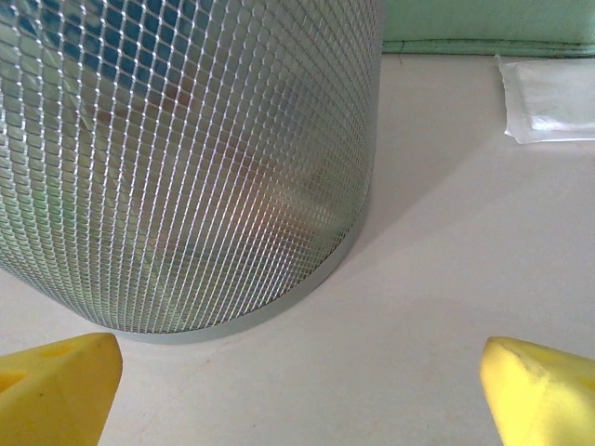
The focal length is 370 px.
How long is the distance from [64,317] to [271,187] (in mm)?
160

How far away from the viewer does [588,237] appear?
0.595 ft

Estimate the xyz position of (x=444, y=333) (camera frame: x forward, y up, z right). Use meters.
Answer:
(0.163, -0.050, 0.067)

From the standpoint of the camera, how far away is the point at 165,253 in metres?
0.12

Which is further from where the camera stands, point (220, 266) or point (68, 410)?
point (220, 266)

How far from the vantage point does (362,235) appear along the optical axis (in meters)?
0.20

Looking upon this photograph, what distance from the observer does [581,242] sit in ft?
0.59

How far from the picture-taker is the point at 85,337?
0.284 feet

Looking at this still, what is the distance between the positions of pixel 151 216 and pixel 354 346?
0.11m

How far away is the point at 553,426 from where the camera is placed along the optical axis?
0.07 meters

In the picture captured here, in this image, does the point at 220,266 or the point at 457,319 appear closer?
the point at 220,266

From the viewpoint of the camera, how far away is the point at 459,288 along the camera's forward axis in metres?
0.17

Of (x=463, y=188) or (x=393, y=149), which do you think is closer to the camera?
(x=463, y=188)

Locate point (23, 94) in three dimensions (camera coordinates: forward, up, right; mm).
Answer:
(74, 26, -56)

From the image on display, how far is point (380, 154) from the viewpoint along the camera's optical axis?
0.24 m

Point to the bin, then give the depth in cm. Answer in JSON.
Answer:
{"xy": [186, 158], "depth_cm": 9.8}

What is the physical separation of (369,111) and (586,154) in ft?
0.52

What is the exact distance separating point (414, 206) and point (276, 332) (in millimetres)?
106

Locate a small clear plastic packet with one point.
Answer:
(548, 98)
